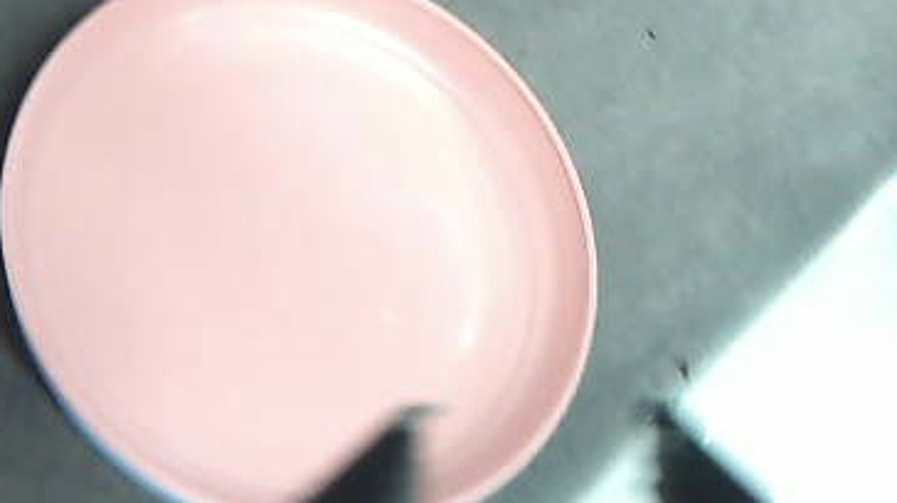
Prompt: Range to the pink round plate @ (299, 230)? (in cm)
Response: Approx. 39.0 centimeters.

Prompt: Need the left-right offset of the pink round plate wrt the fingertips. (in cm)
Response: Left by 8.4 centimeters.

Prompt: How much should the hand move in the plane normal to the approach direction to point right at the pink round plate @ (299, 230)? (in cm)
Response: Left by 8.4 centimeters, down by 8.5 centimeters.

